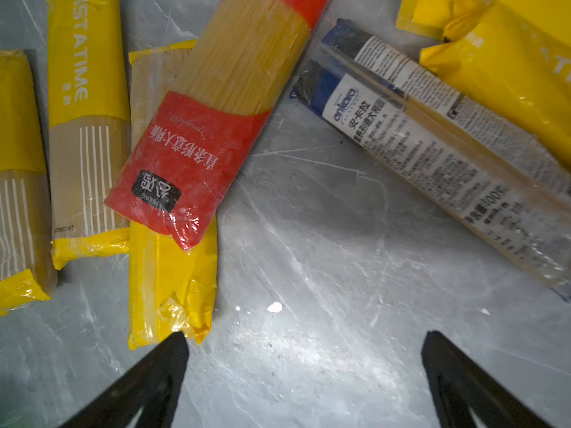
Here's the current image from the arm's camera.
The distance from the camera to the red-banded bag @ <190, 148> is 19.1 centimetres.
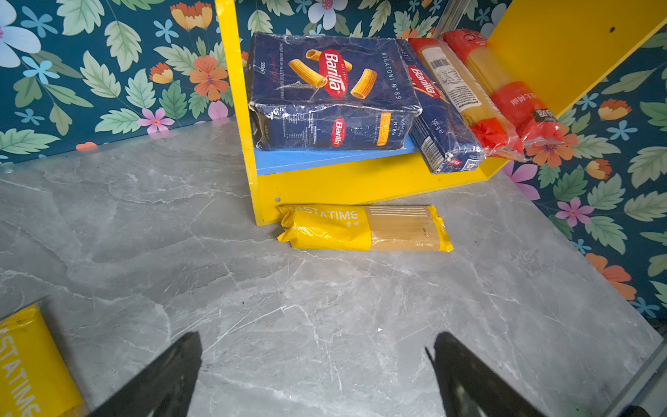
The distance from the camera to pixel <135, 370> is 28.4 centimetres.
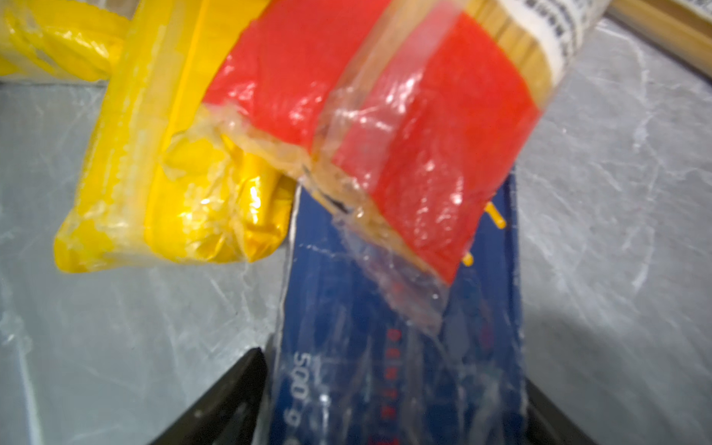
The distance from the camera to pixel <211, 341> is 10.2 centimetres.
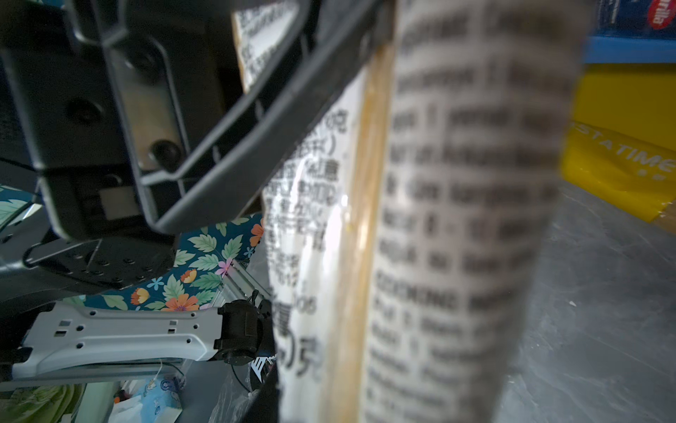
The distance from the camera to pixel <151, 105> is 6.3 centimetres.
